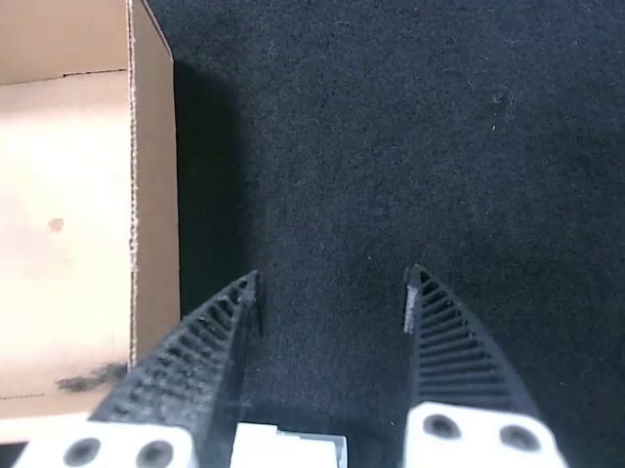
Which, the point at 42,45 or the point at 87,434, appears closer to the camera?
the point at 87,434

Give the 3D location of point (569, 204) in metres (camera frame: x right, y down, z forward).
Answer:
(0.105, -0.010, 0.178)

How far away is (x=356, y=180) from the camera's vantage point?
18.5 cm

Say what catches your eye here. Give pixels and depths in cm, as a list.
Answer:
- cardboard box (151, 195): 15.9 cm

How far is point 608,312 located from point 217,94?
0.182 m

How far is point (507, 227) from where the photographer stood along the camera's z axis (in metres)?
0.177

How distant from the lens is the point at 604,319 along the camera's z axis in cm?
16.7

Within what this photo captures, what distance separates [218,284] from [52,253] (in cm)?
7.4

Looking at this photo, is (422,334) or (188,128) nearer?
(422,334)

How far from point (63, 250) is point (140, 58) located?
8.7 cm

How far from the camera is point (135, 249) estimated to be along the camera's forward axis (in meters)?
0.141

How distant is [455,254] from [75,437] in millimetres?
141

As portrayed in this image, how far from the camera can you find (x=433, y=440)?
7.7 cm

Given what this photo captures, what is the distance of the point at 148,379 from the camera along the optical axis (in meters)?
0.095

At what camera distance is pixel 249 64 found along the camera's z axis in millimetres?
202

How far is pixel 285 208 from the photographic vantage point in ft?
0.604

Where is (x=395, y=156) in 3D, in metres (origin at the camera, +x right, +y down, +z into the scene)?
(0.037, -0.031, 0.187)
